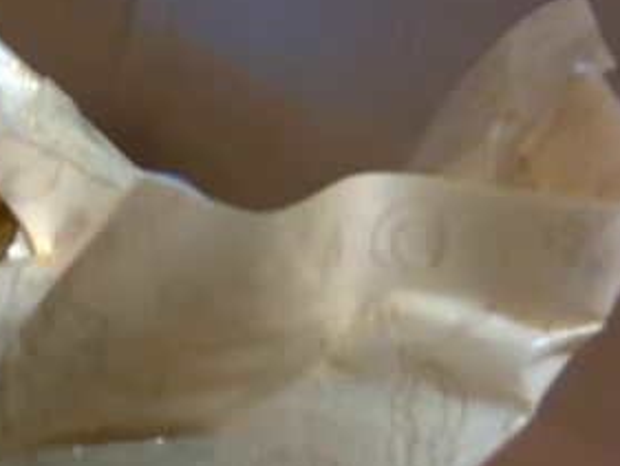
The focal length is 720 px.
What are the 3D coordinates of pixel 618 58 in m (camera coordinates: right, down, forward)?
(0.110, -0.063, 0.291)

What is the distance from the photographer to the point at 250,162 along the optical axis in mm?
361

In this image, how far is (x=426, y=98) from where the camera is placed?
318mm

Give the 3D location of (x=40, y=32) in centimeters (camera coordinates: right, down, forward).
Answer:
(-12.7, -9.6, 32.7)

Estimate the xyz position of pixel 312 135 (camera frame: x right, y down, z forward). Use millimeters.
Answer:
(0, -45, 343)

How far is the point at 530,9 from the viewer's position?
284 millimetres

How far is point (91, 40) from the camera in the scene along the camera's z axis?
32.6cm

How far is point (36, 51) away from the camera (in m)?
0.336

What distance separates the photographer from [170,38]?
12.51 inches

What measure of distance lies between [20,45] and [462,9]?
0.201 meters

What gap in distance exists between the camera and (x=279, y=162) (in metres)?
0.357

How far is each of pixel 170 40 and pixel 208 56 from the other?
0.018 m

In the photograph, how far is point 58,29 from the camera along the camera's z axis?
0.325 meters

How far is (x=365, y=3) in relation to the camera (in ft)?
0.957

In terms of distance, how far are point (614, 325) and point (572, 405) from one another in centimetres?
7.5

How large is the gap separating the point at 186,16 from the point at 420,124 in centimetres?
11.1
